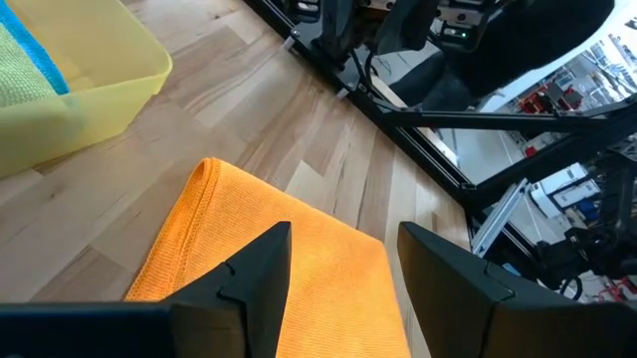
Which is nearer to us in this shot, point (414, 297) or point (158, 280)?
point (414, 297)
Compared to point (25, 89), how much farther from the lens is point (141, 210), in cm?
6.9 centimeters
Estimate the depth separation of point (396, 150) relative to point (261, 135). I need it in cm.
20.0 centimeters
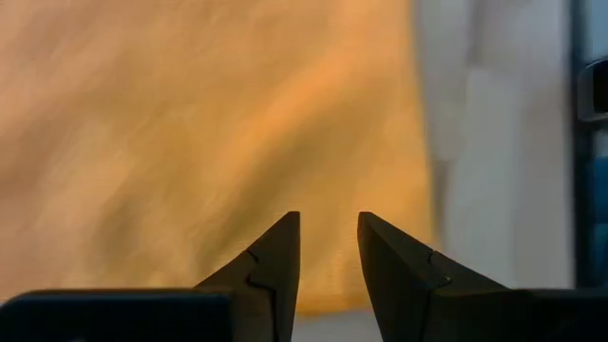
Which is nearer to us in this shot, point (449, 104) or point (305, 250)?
point (305, 250)
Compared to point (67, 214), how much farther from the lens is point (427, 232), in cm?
5.1 centimeters
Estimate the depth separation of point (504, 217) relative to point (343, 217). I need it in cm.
3.5 centimeters
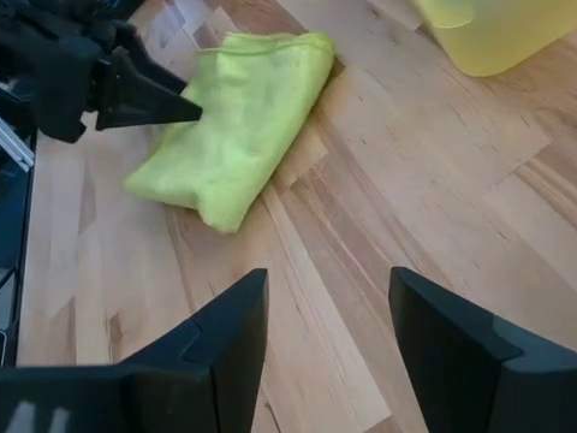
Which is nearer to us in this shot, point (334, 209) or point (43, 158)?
point (334, 209)
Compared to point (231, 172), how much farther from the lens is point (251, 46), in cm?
4.6 centimeters
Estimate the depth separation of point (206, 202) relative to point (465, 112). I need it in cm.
5.3 centimeters
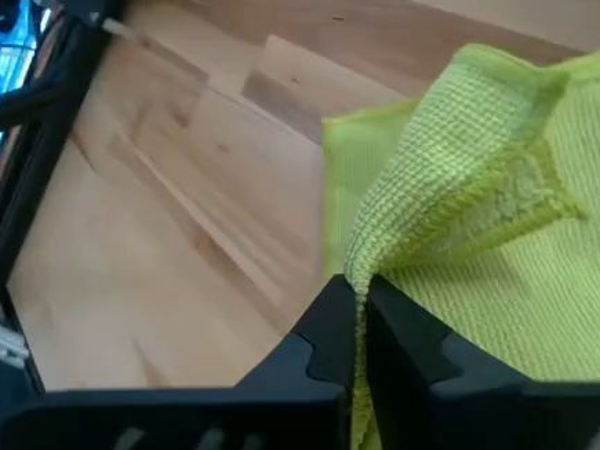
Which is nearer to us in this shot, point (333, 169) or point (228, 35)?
point (333, 169)
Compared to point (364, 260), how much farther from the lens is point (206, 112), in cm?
20.6 centimeters
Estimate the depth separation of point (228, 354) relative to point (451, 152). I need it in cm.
16.2 centimeters
